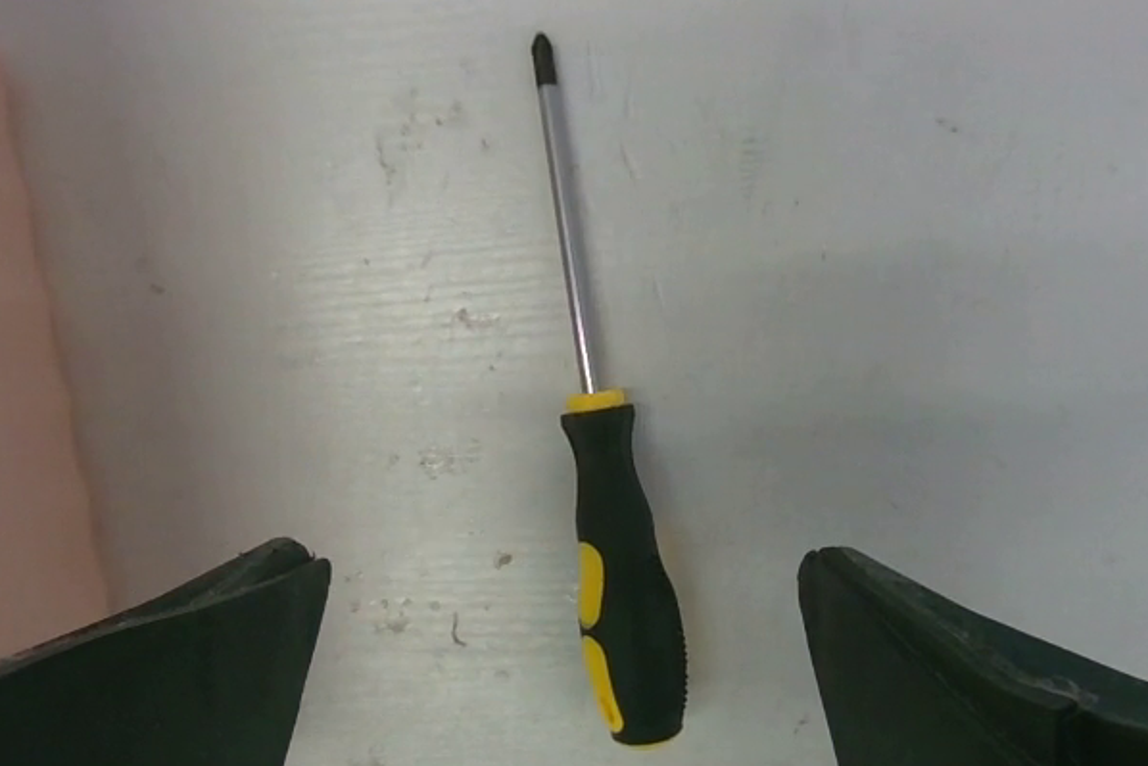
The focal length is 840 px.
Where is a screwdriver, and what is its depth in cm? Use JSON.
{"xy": [630, 617], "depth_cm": 22.9}
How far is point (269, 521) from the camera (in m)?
0.26
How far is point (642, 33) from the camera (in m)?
0.23
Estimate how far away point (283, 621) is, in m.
0.13
